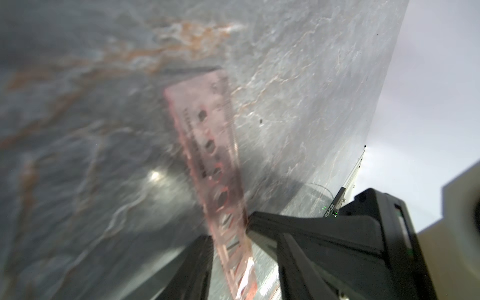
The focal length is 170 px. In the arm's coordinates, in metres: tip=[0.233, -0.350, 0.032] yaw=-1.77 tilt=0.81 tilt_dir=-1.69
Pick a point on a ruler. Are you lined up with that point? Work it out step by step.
Ruler: pixel (207, 145)
Where the gripper would land if lowered vertically: (224, 227)
Offset right in the picture ≈ -0.008 m
Offset up in the picture ≈ 0.055 m
Picture right, in the arm's axes = (cos(yaw), sin(yaw)) = (cos(-1.77), sin(-1.77)) = (-0.198, -0.980)
Picture up, in the arm's axes = (-sin(yaw), cos(yaw)) = (0.980, -0.198)
Move = offset right × picture right + offset up × picture up = -0.008 × (-0.198, -0.980) + 0.055 × (0.980, -0.198) = (0.055, -0.003) m
Target = tip + move = (0.233, -0.350) + (0.055, -0.003) = (0.288, -0.353) m
Length of the move = √(0.055² + (-0.003)²) = 0.055 m
Lined up (within 0.02 m)? 0.055 ≥ 0.02, so no
